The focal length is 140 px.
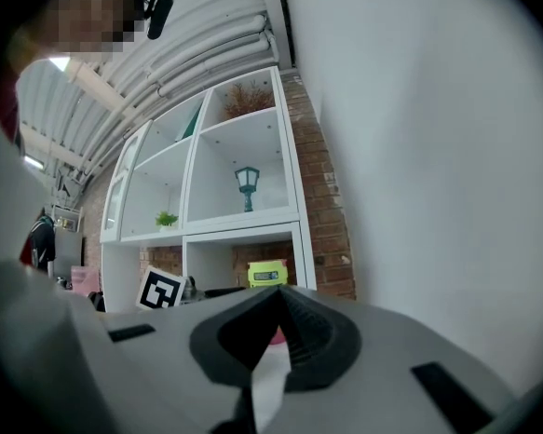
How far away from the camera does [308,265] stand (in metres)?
0.238

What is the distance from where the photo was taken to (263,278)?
0.843ft

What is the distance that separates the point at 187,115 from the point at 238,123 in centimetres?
46.4

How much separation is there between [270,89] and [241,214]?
0.588 m

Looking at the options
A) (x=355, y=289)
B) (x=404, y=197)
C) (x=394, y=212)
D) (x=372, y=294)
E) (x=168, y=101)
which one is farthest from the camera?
(x=168, y=101)

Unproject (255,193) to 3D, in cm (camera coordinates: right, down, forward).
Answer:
(-6.6, -9.8, 57.6)

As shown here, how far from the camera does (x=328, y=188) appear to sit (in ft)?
1.915

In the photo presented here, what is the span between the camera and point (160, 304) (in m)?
0.154

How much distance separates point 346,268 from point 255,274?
1.371ft

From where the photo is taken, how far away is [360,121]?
0.939 feet

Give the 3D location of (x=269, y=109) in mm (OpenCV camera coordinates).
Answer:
(-7, -306, 342)

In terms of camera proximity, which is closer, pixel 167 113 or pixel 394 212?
pixel 394 212

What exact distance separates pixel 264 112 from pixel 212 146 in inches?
8.64

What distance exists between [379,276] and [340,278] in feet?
0.710

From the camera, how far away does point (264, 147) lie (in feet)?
1.611

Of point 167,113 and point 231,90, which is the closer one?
point 231,90

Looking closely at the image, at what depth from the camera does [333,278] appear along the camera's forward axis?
19.83 inches

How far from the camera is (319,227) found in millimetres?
559

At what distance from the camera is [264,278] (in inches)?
10.10

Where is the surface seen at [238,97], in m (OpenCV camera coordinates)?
(-0.128, -0.454, 0.433)

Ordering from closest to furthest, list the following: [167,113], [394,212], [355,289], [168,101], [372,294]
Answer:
[394,212] → [372,294] → [355,289] → [167,113] → [168,101]

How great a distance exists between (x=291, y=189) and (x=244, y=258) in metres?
0.430

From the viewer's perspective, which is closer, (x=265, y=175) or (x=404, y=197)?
(x=404, y=197)
